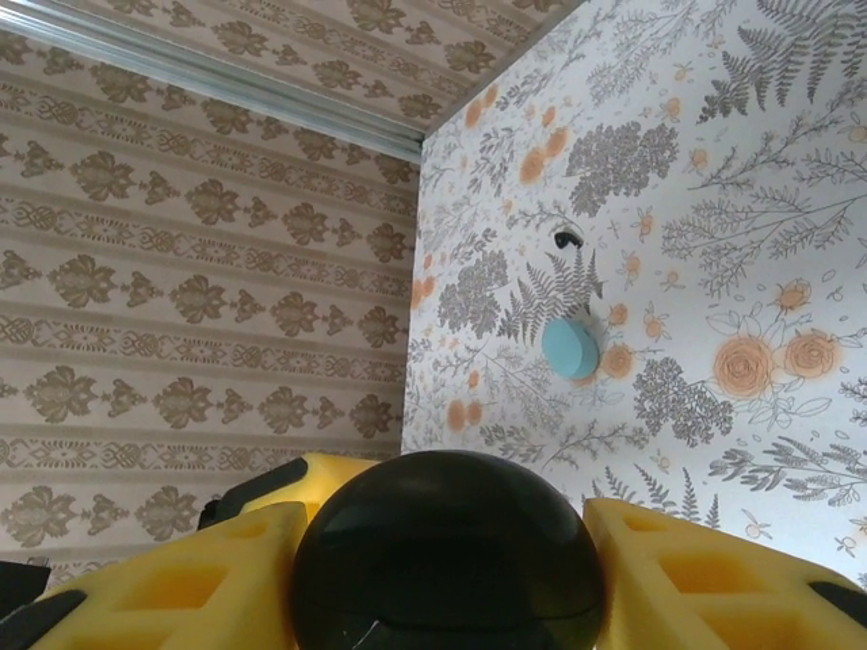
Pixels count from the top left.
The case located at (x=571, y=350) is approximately 4.5cm in width.
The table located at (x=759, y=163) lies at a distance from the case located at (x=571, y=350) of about 19.7cm.
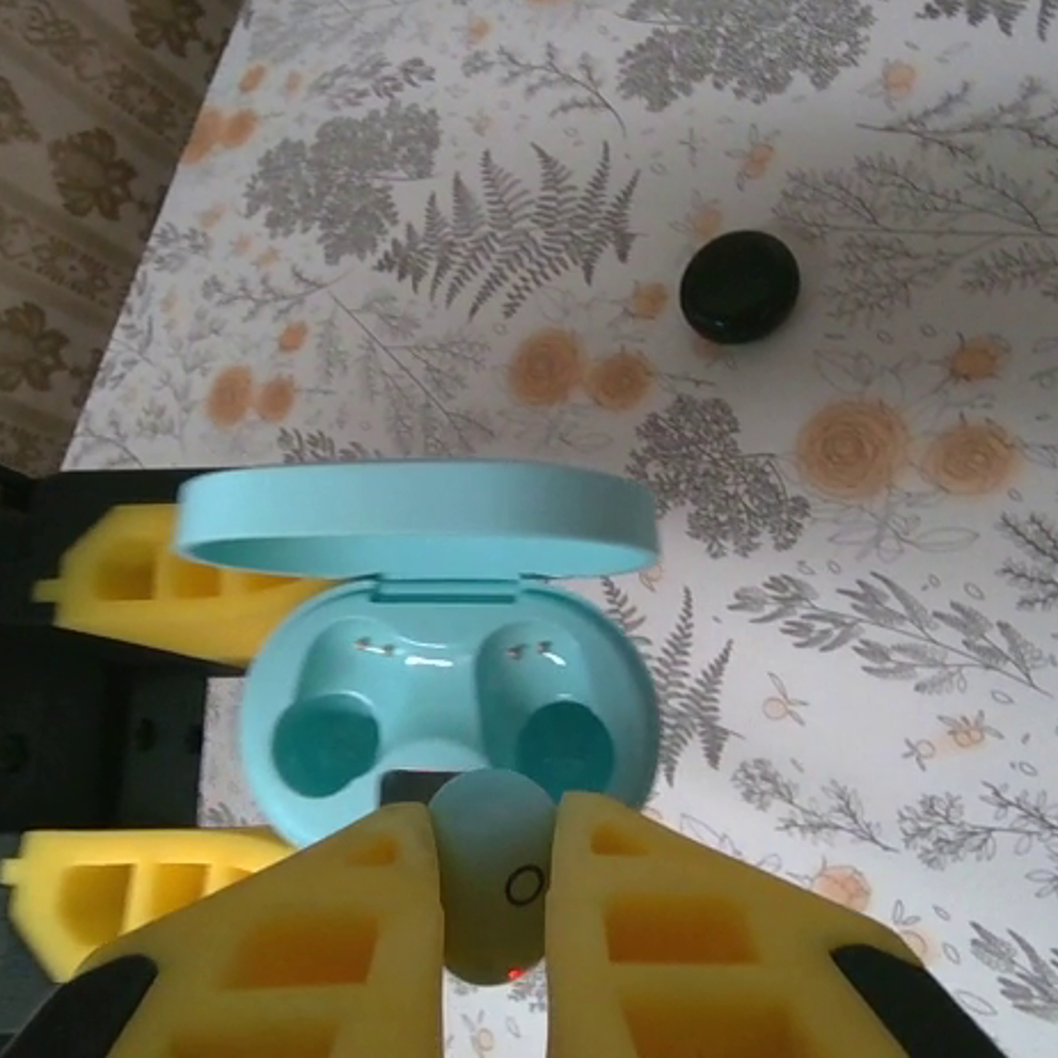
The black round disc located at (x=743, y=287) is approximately 5.0cm in width.
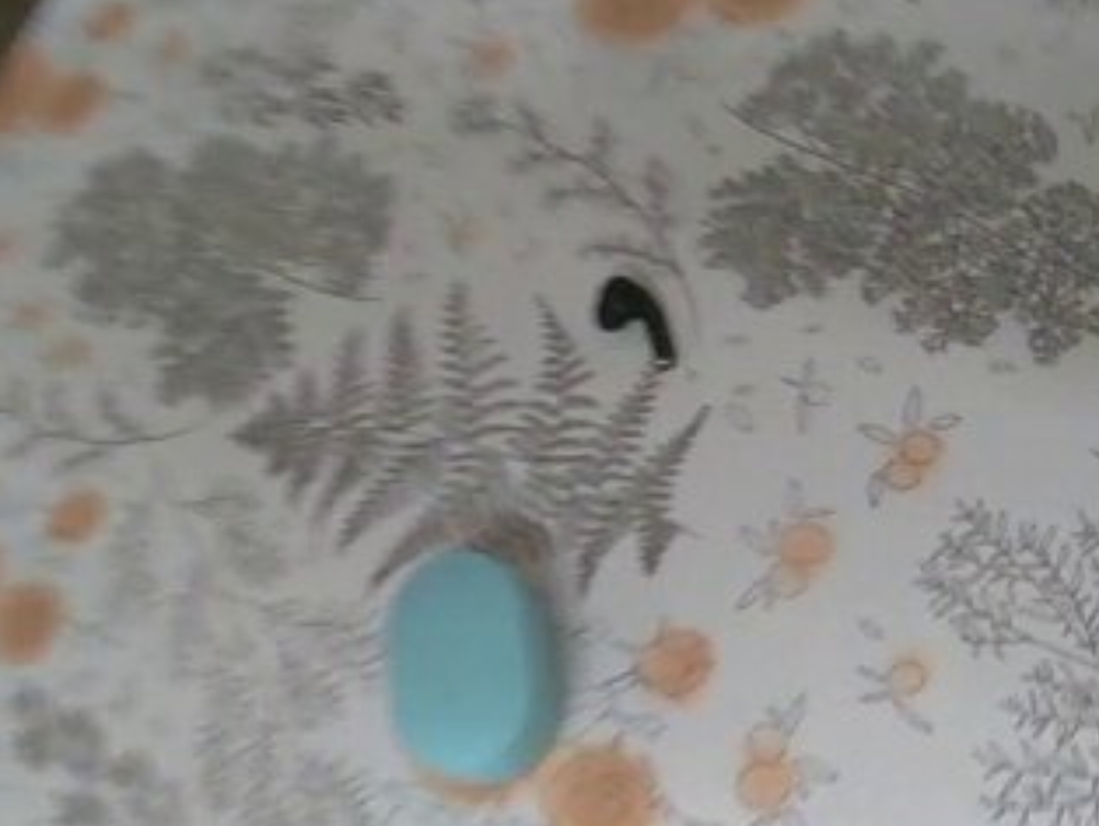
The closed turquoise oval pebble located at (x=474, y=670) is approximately 4.6cm in width.
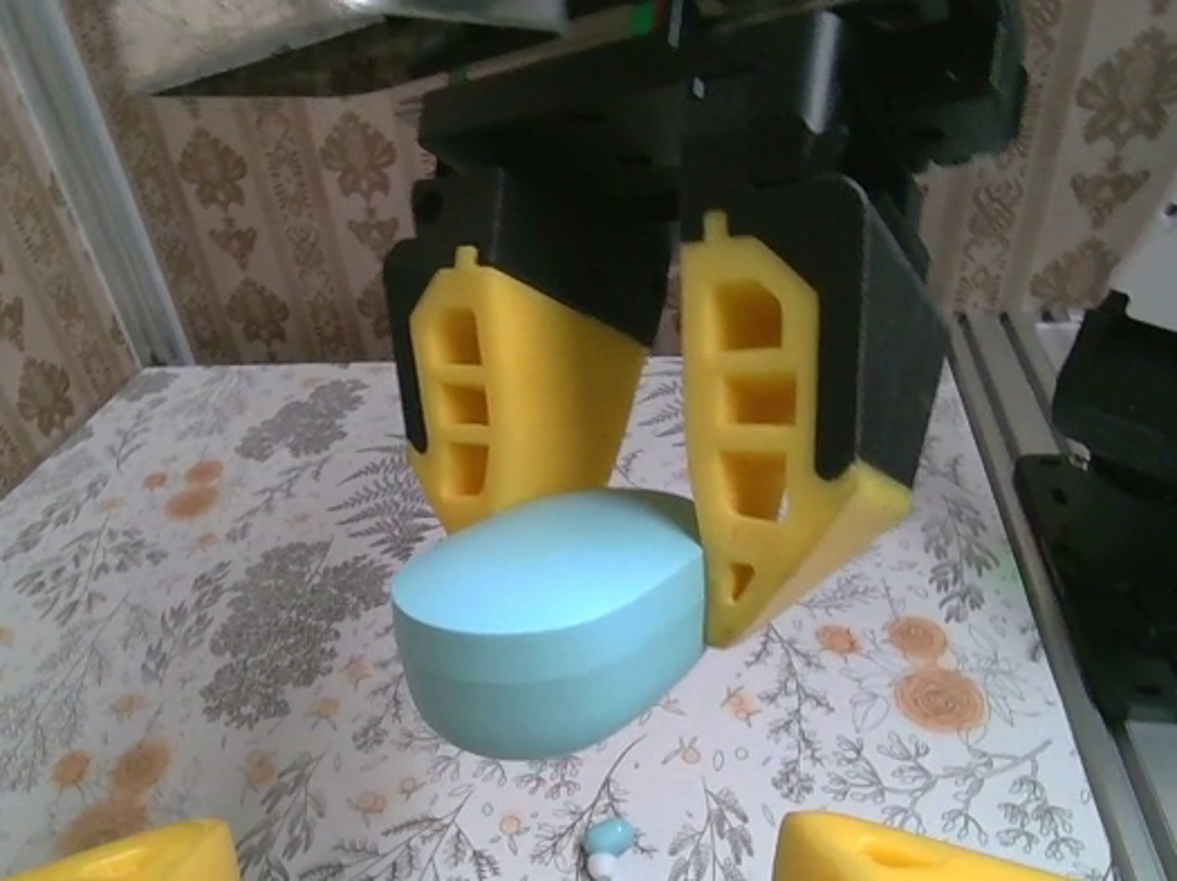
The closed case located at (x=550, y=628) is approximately 4.6cm in width.
